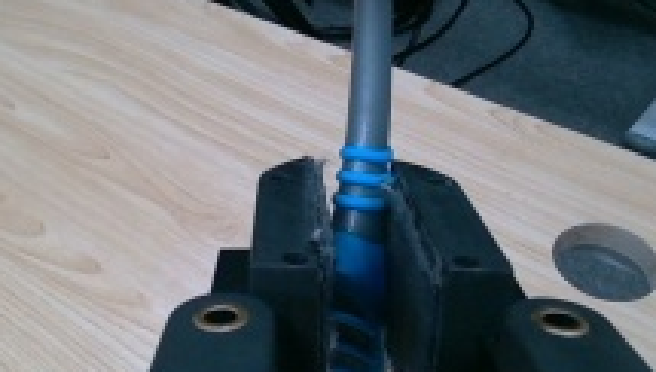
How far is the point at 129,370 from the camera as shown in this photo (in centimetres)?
29.9

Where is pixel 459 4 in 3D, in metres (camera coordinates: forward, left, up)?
(1.802, -0.350, 0.487)

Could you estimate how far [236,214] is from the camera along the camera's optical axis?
368 mm

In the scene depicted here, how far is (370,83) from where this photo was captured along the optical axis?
98mm

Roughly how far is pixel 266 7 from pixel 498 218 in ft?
4.515

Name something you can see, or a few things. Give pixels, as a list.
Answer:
- toothbrush [355, 135]
- round grey cable port [608, 260]

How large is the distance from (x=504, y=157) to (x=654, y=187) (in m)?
0.080

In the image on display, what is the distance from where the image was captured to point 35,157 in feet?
1.357

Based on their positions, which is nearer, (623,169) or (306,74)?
(623,169)

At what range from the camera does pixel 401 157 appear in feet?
1.296

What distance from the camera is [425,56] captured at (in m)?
1.632

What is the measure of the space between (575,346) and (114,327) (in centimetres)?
28.4

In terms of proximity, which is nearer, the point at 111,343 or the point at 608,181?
the point at 111,343

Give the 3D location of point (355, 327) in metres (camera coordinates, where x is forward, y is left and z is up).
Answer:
(0.097, -0.004, -0.021)

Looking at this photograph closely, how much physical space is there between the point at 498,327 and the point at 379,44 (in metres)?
0.045

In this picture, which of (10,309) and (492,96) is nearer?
(10,309)

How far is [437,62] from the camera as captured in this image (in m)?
1.608

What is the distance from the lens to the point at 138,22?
52.7cm
